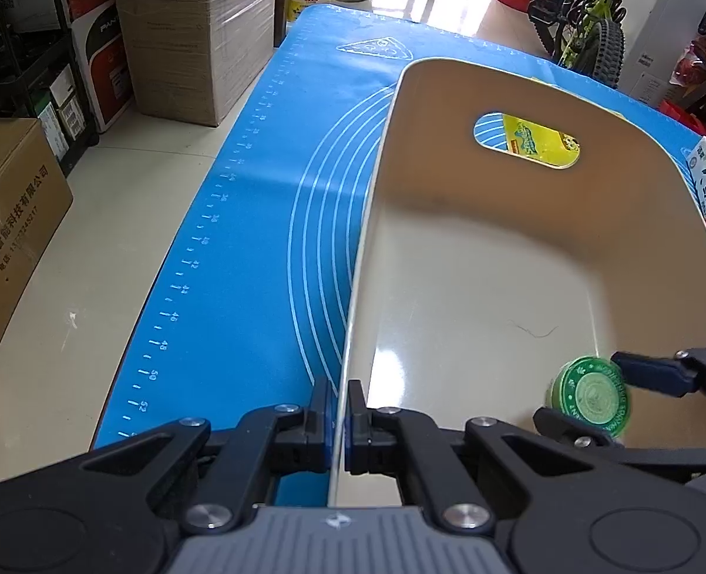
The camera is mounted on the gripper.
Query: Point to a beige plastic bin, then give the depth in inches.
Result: <457, 229>, 12 inches
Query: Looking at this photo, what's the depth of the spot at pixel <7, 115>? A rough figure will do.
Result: Around 25 inches.
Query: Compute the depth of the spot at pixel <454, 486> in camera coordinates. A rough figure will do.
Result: Around 3 inches.
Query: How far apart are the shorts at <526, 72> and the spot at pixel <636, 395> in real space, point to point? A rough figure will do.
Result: Not in the image.
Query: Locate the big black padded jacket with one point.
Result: Big black padded jacket not found.
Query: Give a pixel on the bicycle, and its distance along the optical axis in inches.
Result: <583, 17>, 31 inches
